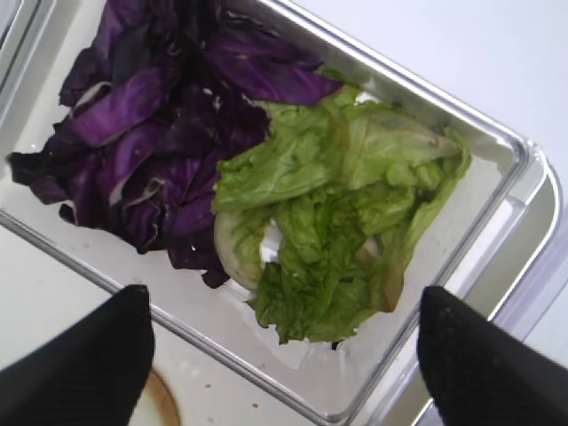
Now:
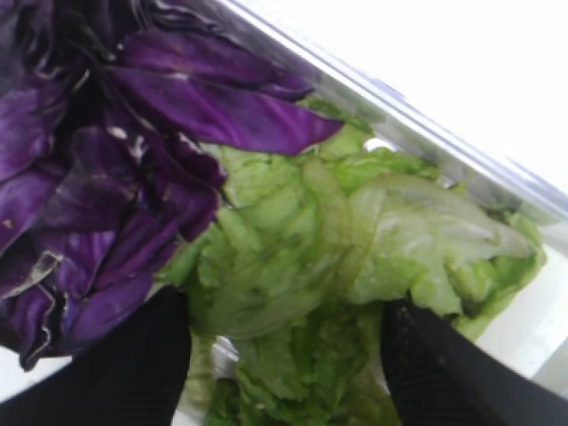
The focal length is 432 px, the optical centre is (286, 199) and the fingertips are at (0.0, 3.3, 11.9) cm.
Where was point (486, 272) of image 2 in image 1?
[436, 173]
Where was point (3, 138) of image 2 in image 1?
[135, 99]
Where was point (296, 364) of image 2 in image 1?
[318, 237]
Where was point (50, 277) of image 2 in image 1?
[155, 195]
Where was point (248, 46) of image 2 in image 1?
[283, 37]
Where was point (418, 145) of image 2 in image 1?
[390, 91]
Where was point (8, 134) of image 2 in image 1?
[139, 96]
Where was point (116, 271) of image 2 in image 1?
[199, 189]
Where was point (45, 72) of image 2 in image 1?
[173, 51]
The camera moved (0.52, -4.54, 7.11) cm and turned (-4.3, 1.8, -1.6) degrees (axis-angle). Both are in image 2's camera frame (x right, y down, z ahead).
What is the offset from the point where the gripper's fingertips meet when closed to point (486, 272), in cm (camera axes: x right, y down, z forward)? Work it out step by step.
Same point in image 1: (436, 173)
Lens distortion: small
Corrected for the turn = (436, 173) rotated by (4.3, -1.8, 1.6) degrees = (423, 145)
Parallax in y = 145 - 272 = -127 px
Pixels from centre = 145 - 199 = -54 px
Depth = (focal length · move down - pixels from centre · move ahead) / parallax = (432 · (-4.54) - (-54) · 7.11) / (-127) = (-1961.28 - (-383.94)) / (-127) = -1577.34 / (-127) = 12.4 cm
Right of the camera = (x - centre x) · depth / focal length = (486 - 286) · 12.4 / 432 = 5.7 cm
Down from the camera = (y - centre y) · depth / focal length = (272 - 199) · 12.4 / 432 = 2.1 cm
Offset = (right, down, depth) - fingertips = (5.7, 2.1, 12.4) - (0.0, 3.3, 11.9) = (5.7, -1.2, 0.5) cm
Would the fingertips close on that exact spot? no
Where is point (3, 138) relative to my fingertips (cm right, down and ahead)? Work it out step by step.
Same point in image 1: (135, 99)
Lens distortion: small
Corrected for the turn = (135, 99) rotated by (4.3, -1.8, 1.6) degrees = (120, 58)
Parallax in x = 120 - 3 = 117 px
Pixels from centre = 120 - 286 = -166 px
Depth = (focal length · move right - pixels from centre · move ahead) / parallax = (432 · 0.52 - (-166) · 7.11) / 117 = (224.64 - (-1180.26)) / 117 = 1404.9 / 117 = 12.0 cm
Right of the camera = (x - centre x) · depth / focal length = (3 - 286) · 12.0 / 432 = -7.9 cm
Down from the camera = (y - centre y) · depth / focal length = (138 - 199) · 12.0 / 432 = -1.7 cm
Offset = (right, down, depth) - fingertips = (-7.9, -1.7, 12.0) - (0.0, 3.3, 11.9) = (-7.9, -5.0, 0.1) cm
Would the fingertips close on that exact spot? no
